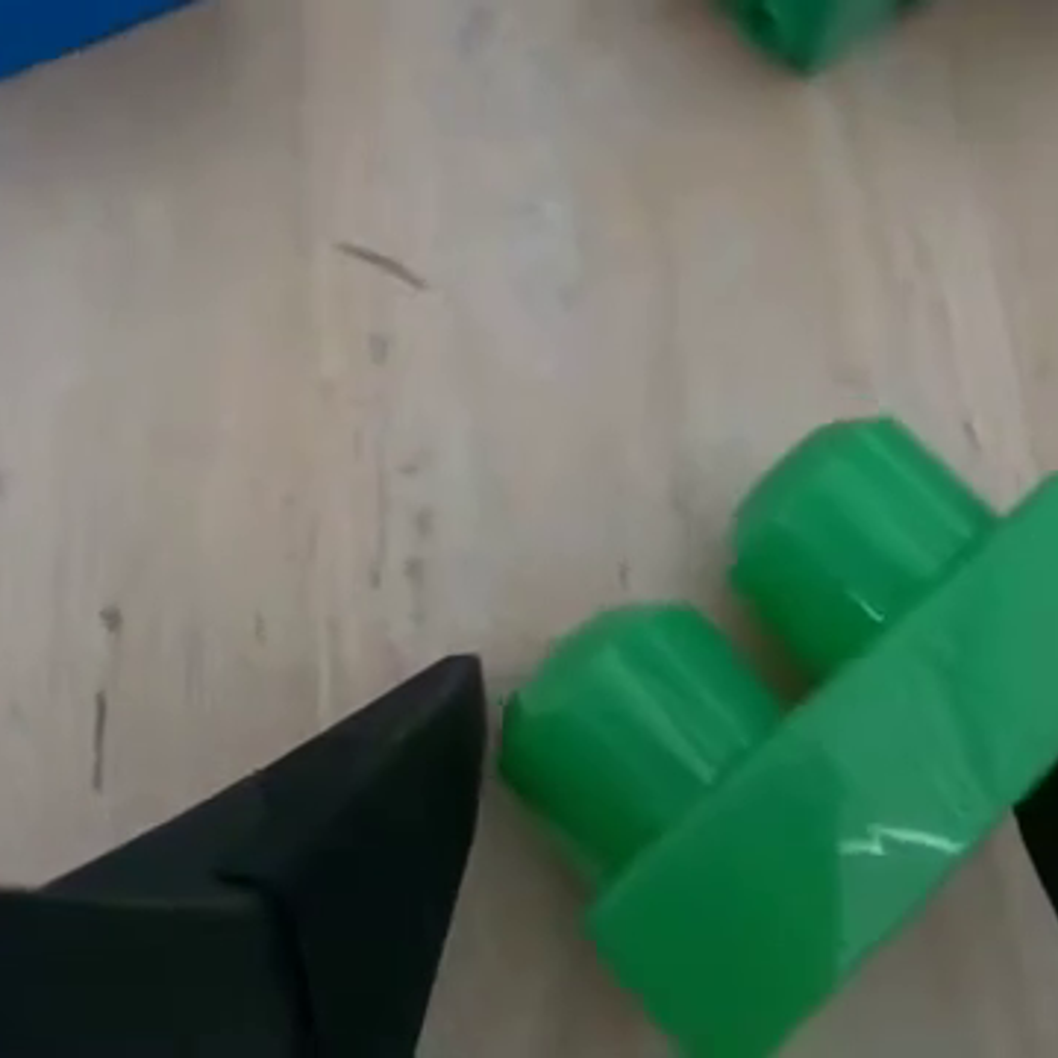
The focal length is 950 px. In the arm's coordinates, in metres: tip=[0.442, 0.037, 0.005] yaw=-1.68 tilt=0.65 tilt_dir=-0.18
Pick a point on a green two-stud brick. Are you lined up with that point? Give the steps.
Green two-stud brick: pixel (850, 733)
Where the gripper would land if lowered straight down: (741, 694)
Gap right in the image ~ 0.006 m
Gap up in the image ~ -0.006 m
Image right, in the arm's axes = (cos(yaw), sin(yaw)) = (cos(-1.68), sin(-1.68)) = (-0.109, -0.994)
Image up, in the arm's axes = (-sin(yaw), cos(yaw)) = (0.994, -0.109)
Move = gap right * image right + gap up * image up = 0.006 * (-0.109, -0.994) + (-0.006) * (0.994, -0.109) = (-0.007, -0.005) m
New position = tip + move = (0.442, 0.037) + (-0.007, -0.005) = (0.435, 0.032) m
Distance to move = sqrt((-0.007)**2 + (-0.005)**2) = 0.009 m
Lined up (within 0.02 m)? 0.009 < 0.02, so yes
